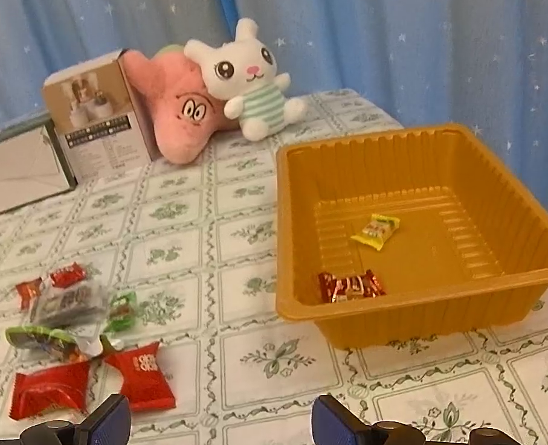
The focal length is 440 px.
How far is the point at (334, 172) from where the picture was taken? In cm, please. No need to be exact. 49 centimetres.
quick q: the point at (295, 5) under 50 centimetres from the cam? Nope.
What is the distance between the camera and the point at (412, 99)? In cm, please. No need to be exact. 91 centimetres.
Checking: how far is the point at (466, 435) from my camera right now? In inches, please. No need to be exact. 9 inches.
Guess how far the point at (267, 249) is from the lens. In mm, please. 442 millimetres.
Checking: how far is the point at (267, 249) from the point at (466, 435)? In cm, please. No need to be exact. 26 centimetres.
